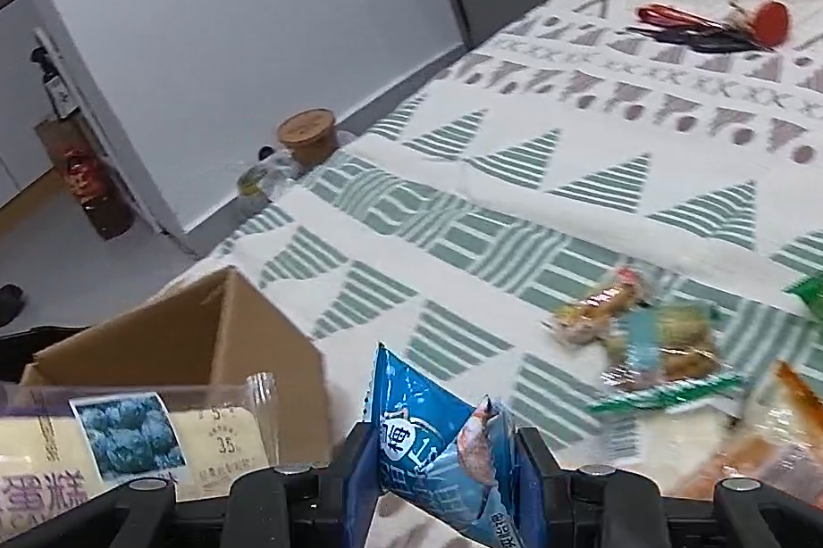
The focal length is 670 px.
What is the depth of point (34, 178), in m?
2.106
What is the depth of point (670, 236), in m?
0.350
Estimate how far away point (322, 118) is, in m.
1.386
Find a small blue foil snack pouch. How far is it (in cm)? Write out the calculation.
Position in the image: (446, 453)
Edge pixels: (425, 510), (478, 404)
Apparent span = sqrt((478 - 425)**2 + (510 - 404)**2) = 119 px
Actual span ~ 2.4 cm
Depth = focal length * actual span / apparent span = 670 * 2.4 / 119 = 13.5 cm
